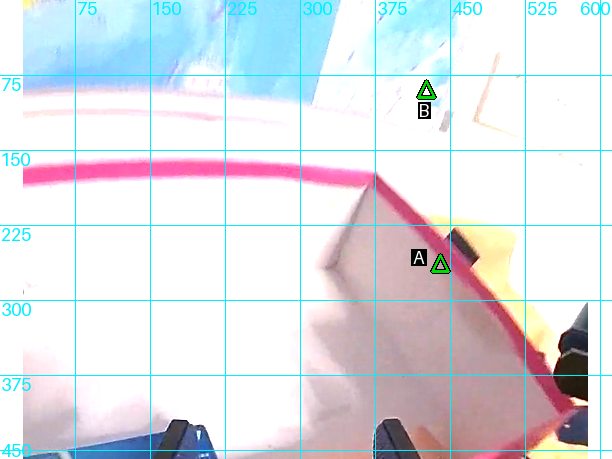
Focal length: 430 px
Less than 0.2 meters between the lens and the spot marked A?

nope

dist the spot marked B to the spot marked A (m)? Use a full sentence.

Measured in 3D, the distance from the spot marked B to the spot marked A is 0.182 meters.

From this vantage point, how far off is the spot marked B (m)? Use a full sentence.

Seen from the camera, the spot marked B lies at a depth of 0.375 meters.

